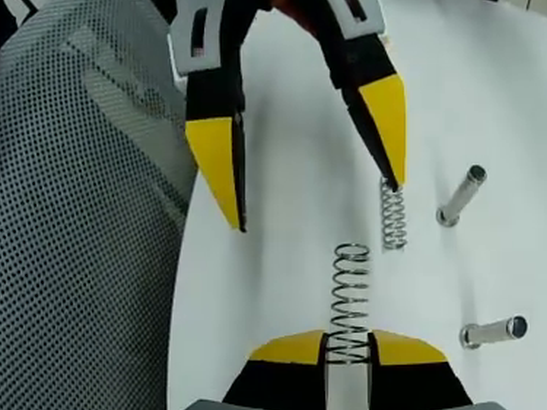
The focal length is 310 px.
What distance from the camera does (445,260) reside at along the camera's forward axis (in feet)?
0.59

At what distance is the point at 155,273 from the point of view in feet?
0.74

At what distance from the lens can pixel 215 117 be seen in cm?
12.4

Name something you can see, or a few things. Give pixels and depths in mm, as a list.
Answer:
- held spring (350, 283): 187 mm

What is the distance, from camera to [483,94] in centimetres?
24.5

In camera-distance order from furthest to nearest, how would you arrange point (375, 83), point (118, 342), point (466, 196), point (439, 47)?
point (439, 47) > point (118, 342) > point (466, 196) > point (375, 83)

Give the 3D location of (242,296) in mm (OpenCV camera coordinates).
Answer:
(-21, 59, 196)

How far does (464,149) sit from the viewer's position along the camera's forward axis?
218 mm

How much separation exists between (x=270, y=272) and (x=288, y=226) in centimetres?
3.4

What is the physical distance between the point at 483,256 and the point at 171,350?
8.84 inches

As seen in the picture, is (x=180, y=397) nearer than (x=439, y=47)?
Yes

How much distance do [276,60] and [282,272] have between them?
0.23 meters

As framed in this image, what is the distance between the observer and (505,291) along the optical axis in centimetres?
16.0

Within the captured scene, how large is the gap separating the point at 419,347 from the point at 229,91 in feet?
0.40

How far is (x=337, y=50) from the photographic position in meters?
0.12

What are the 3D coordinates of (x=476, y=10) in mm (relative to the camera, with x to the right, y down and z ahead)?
(295, -307, 331)

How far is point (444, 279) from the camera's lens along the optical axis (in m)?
0.17

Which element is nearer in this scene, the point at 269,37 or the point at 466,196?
the point at 466,196
